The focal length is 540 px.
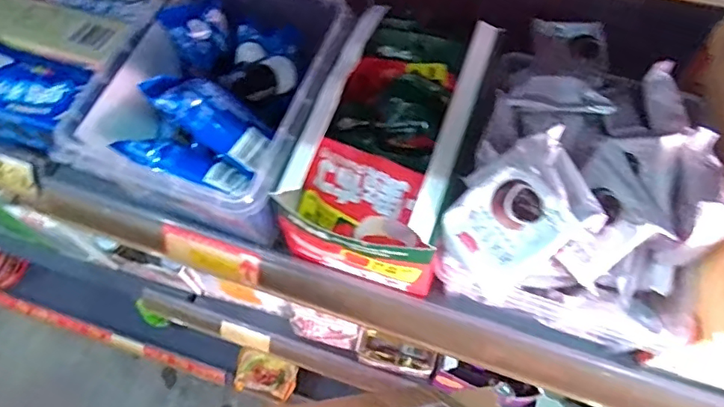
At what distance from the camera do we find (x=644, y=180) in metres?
0.342

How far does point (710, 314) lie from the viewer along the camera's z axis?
0.323m

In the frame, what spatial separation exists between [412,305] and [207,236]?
0.178 meters

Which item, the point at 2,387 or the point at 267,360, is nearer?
the point at 267,360

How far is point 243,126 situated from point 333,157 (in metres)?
0.069

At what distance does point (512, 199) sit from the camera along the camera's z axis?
0.324m

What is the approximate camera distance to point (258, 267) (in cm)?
45.2

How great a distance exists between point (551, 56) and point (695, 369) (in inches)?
11.42

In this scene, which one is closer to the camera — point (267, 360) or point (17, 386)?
point (267, 360)

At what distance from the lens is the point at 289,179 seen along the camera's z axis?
0.357 m

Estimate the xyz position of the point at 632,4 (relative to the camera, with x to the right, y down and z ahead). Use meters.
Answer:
(0.313, -0.231, 0.625)

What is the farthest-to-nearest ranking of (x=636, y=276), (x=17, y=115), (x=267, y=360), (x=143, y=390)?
1. (x=143, y=390)
2. (x=267, y=360)
3. (x=17, y=115)
4. (x=636, y=276)

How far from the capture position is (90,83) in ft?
1.315

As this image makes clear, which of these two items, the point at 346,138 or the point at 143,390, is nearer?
the point at 346,138

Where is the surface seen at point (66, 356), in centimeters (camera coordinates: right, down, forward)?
(-75.6, 39.2, 138.3)

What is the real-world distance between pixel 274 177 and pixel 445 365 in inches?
16.14

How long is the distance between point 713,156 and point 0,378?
63.05 inches

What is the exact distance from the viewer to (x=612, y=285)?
1.190 ft

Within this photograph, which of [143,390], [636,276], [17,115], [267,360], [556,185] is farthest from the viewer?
[143,390]

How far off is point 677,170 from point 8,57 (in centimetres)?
49.2

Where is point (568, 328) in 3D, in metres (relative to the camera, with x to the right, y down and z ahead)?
(0.151, 0.091, 0.395)

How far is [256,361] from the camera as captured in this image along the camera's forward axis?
1.100 m

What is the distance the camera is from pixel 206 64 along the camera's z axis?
45.6 cm
